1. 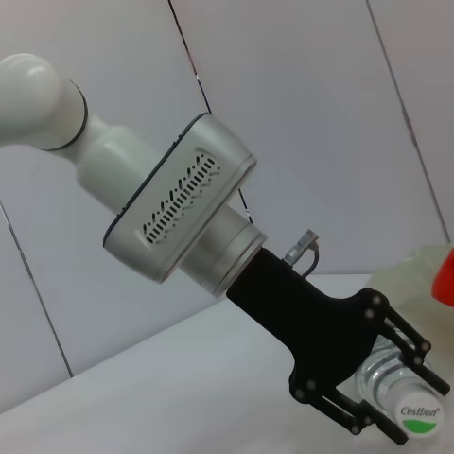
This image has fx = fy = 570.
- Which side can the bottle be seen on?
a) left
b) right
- b) right
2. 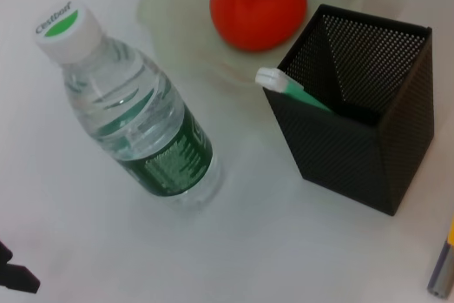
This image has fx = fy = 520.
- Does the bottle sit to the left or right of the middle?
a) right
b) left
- b) left
